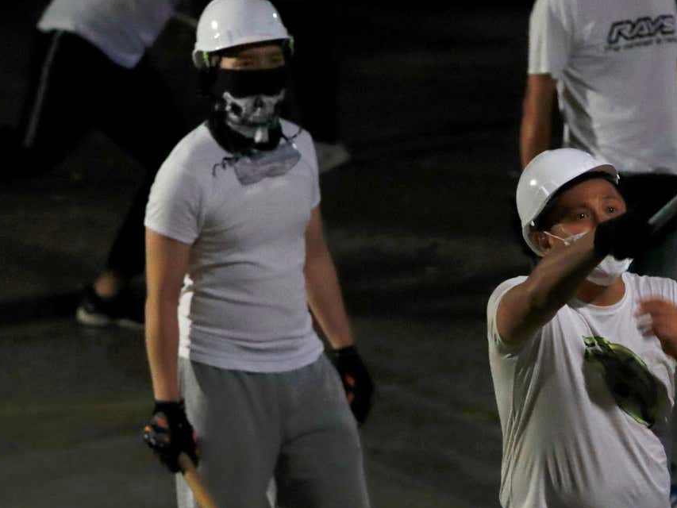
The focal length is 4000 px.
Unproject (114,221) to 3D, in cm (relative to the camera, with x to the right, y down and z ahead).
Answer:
(-121, -18, 2156)

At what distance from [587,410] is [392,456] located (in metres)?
6.79

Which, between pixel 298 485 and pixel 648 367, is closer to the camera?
pixel 648 367

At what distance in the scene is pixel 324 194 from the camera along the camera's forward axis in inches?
901

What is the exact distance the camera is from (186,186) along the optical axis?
406 inches

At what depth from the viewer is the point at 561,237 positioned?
27.6 ft

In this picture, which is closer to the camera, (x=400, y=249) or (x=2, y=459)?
(x=2, y=459)

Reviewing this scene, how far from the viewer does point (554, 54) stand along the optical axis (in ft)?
43.2

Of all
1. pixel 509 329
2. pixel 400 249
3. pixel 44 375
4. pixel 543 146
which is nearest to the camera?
pixel 509 329

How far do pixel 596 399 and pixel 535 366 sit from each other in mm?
159

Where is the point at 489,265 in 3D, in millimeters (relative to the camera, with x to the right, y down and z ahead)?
(755, 58, 20034)

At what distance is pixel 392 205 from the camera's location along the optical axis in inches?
879

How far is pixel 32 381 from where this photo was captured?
16914mm

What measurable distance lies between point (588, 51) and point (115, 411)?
366 centimetres

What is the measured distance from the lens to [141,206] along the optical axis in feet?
57.4

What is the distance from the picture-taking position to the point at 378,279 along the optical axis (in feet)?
64.5

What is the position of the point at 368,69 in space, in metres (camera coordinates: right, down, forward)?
(0.22, -1.34, 29.13)

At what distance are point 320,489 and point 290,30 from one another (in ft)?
40.7

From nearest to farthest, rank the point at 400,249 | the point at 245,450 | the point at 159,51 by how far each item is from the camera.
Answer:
the point at 245,450
the point at 400,249
the point at 159,51

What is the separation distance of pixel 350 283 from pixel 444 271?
25.0 inches

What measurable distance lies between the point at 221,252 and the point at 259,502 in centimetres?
70

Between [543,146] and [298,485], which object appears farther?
[543,146]

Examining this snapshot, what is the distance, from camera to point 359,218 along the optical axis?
21.8 m
